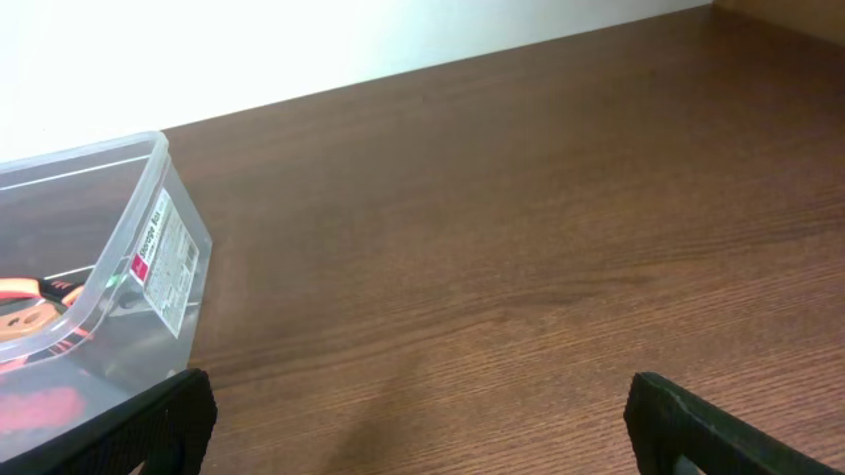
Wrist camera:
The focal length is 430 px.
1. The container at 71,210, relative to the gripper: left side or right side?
left
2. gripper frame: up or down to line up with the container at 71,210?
down
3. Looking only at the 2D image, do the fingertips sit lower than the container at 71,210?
yes
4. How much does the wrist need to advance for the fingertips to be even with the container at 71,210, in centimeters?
24.9
